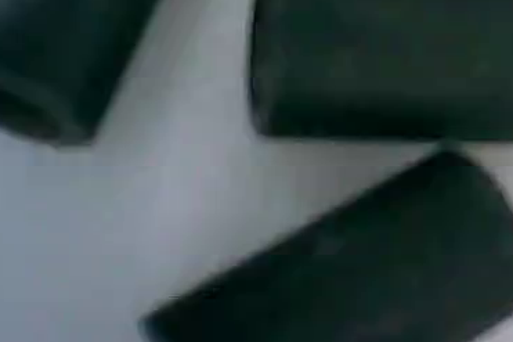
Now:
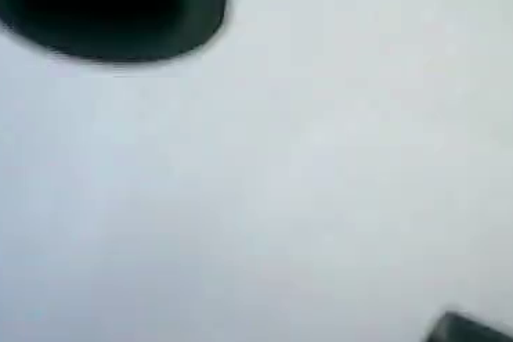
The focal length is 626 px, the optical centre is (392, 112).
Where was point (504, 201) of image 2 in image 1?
out of view
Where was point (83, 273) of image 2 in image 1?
out of view
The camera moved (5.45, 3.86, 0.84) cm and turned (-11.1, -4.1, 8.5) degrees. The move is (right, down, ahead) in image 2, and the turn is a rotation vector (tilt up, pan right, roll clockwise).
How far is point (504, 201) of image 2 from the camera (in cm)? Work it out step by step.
Match in image 1: out of view, so can't triangulate
Estimated depth ≈ 20.1 cm
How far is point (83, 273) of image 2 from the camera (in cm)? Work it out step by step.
Match in image 1: out of view, so can't triangulate
Estimated depth ≈ 22.0 cm
